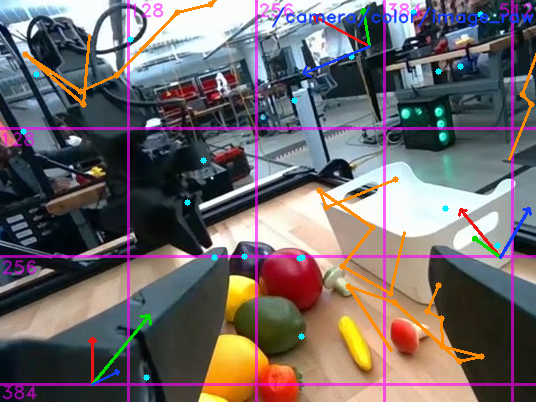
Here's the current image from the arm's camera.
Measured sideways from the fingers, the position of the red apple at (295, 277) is 0.4 inches to the left.
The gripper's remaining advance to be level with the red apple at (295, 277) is 9.0 inches.
